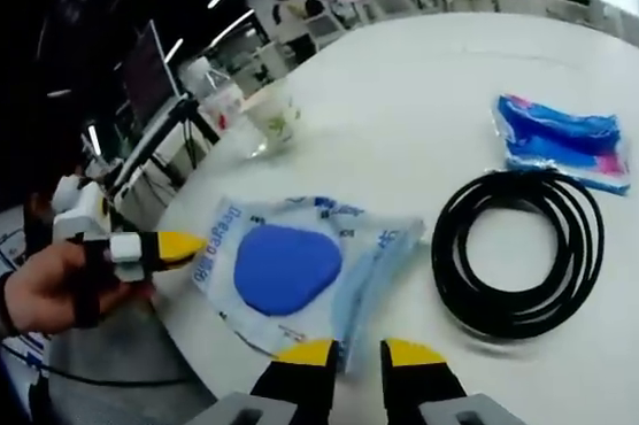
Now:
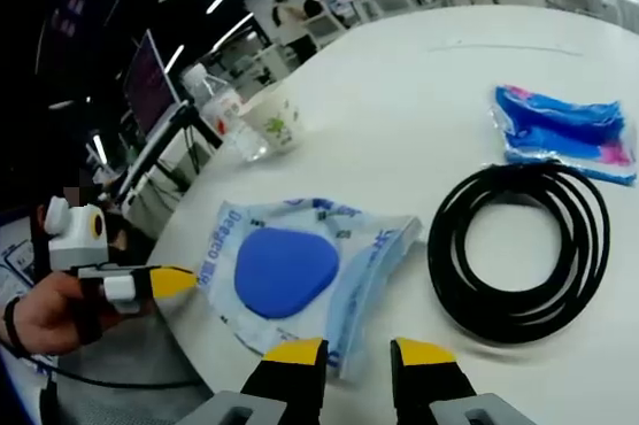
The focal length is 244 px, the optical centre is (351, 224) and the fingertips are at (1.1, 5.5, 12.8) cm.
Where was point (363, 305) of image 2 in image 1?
[367, 304]
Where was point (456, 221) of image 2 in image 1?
[459, 223]
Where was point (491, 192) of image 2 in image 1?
[492, 197]
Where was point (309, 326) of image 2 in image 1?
[313, 324]
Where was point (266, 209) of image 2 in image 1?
[267, 206]
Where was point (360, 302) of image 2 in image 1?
[364, 301]
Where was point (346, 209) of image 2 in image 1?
[349, 208]
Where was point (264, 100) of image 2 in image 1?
[268, 97]
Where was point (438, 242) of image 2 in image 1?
[441, 244]
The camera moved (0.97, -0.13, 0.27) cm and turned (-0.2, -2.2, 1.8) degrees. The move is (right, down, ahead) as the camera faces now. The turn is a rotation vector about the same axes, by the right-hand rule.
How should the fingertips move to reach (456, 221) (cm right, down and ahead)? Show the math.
Match in image 1: (459, 223)
Lens distortion: small
With the camera's turn undone = (459, 223) rotated by (0.2, 2.2, -1.8) degrees = (470, 219)
Parallax in x = 470 - 456 = 14 px
Pixels from centre = 470 - 351 = 119 px
Depth = (focal length * move right - pixels from centre * move ahead) / parallax = (244 * 0.97 - 119 * 0.27) / 14 = (236.68 - 32.13) / 14 = 204.55 / 14 = 14.6 cm
Right of the camera ~ 6.7 cm
Down from the camera ~ -0.2 cm
From the fingertips = (right, down, depth) - fingertips = (6.7, -0.2, 14.6) - (1.1, 5.5, 12.8) = (5.6, -5.7, 1.8) cm
Between the fingers? no
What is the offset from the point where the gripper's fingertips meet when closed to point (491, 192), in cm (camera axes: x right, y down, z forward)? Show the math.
Match in image 1: (492, 197)
Lens distortion: too large to triangulate
Depth ~ 13.9 cm
Right of the camera ~ 9.0 cm
Down from the camera ~ -2.1 cm
From the fingertips = (right, down, depth) - fingertips = (9.0, -2.1, 13.9) - (1.1, 5.5, 12.8) = (7.9, -7.6, 1.1) cm
Between the fingers? no
